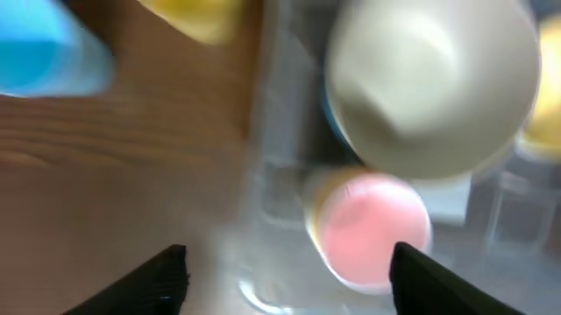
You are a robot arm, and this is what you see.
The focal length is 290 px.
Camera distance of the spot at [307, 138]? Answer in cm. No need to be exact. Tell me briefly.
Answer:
30 cm.
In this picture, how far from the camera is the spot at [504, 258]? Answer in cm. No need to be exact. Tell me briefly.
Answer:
35 cm, roughly.
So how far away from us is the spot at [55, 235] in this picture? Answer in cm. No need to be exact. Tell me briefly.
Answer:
It's 29 cm away.
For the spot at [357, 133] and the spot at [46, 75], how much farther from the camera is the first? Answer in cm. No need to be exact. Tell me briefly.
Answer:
About 6 cm.
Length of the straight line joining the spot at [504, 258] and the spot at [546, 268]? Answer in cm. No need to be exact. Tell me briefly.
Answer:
It's about 6 cm.
